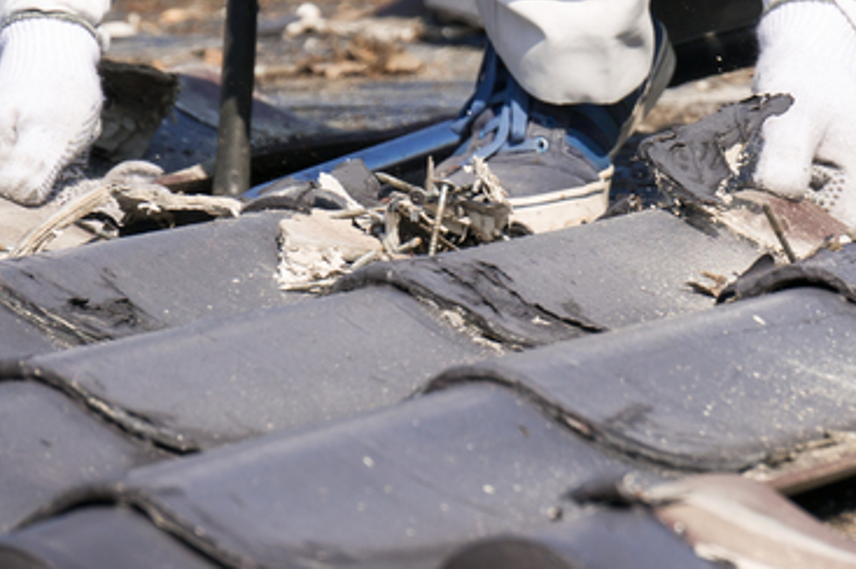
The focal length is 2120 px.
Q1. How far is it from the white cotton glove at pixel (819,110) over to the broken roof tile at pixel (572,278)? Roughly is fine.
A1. 21 centimeters

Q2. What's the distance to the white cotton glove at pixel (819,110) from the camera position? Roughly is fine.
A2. 126 centimeters

